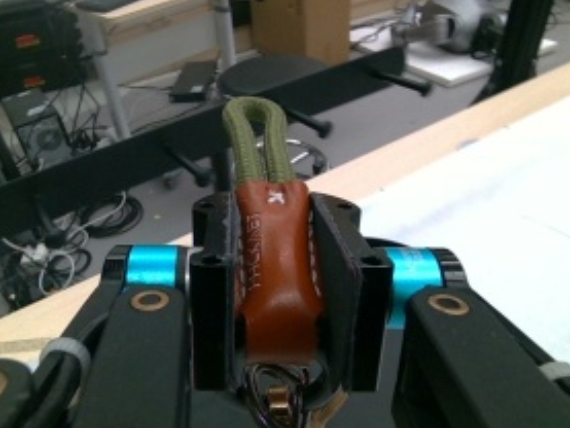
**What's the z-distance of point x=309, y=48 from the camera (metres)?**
2.30 metres.

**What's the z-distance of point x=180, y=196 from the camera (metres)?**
1.66 metres.

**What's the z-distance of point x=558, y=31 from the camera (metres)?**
2.60 metres.

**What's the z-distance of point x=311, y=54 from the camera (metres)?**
2.33 metres.

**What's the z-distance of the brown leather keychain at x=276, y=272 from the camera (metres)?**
0.09 metres.

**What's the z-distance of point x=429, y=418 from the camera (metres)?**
0.07 metres.

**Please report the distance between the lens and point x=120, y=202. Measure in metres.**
1.59 metres.

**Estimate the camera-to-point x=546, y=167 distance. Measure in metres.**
0.51 metres.

